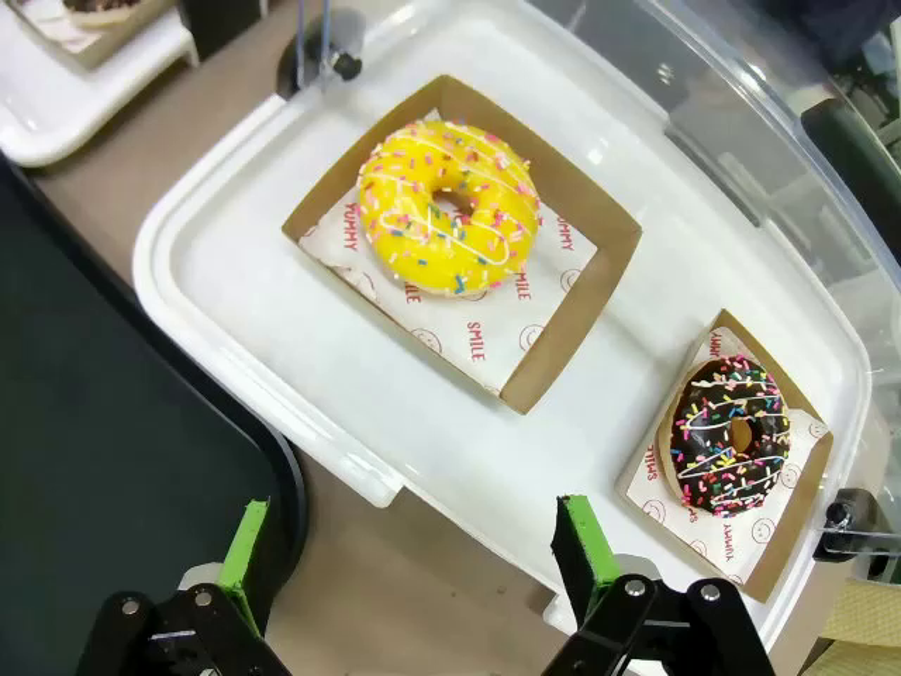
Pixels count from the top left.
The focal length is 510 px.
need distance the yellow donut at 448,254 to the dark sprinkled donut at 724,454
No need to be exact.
Roughly 7 in.
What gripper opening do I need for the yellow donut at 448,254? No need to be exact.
Roughly 3 in.
